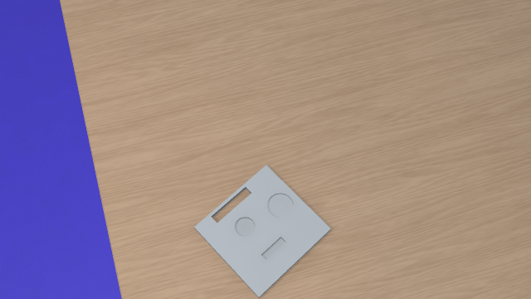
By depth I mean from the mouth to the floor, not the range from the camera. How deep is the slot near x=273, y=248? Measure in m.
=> ~0.005 m
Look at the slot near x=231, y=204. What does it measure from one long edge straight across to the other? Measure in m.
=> ~0.015 m
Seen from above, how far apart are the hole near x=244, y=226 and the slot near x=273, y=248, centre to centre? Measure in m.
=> ~0.056 m
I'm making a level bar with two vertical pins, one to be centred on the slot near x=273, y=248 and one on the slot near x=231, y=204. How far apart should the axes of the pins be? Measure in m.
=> ~0.097 m
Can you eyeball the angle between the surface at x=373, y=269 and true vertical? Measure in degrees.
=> ~90 degrees
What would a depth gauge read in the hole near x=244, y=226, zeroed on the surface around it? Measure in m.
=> ~0.004 m
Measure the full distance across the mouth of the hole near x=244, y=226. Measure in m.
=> ~0.032 m
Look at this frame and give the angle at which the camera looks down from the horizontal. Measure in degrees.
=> ~65 degrees
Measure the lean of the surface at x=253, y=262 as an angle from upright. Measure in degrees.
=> ~90 degrees
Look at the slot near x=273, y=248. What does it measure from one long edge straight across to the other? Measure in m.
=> ~0.011 m
